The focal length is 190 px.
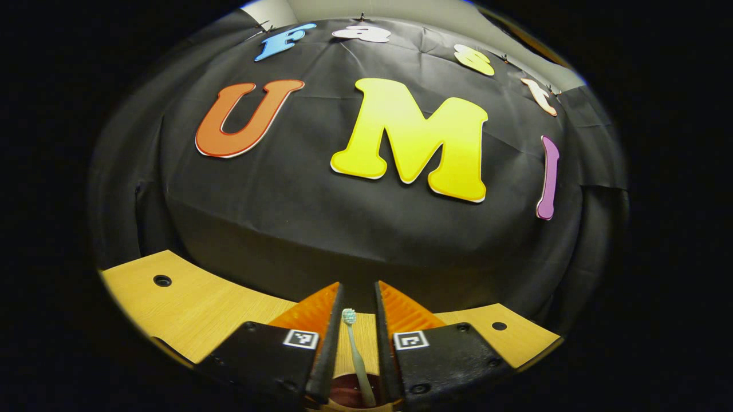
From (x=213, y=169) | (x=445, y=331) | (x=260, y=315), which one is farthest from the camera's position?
(x=213, y=169)

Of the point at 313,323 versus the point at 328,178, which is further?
the point at 328,178

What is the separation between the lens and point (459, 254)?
0.323m

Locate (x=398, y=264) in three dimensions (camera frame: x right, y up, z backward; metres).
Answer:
(0.060, -0.112, -0.311)

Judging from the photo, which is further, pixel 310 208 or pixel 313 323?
pixel 310 208

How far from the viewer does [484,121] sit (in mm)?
332

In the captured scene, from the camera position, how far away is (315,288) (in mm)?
303

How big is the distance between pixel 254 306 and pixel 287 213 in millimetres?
220

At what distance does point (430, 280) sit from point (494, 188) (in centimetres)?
26.5

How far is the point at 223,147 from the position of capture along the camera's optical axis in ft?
0.976

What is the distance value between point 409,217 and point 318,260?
0.181 m

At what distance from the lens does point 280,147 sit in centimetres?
31.3

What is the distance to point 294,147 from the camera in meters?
0.315

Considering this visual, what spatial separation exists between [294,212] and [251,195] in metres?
0.096

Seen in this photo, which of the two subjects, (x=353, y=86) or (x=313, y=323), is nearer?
(x=313, y=323)

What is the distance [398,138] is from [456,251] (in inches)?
10.82

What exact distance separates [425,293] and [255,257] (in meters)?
0.346

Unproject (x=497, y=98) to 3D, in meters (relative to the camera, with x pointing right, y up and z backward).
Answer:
(0.417, 0.397, -0.353)

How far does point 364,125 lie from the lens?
32.2cm

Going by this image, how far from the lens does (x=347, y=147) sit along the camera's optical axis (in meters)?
0.319

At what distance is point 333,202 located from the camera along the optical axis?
12.11 inches

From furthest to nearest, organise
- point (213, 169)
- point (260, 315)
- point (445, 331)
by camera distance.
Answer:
point (213, 169)
point (260, 315)
point (445, 331)

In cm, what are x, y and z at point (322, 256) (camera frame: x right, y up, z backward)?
(-7.3, -9.1, -29.8)
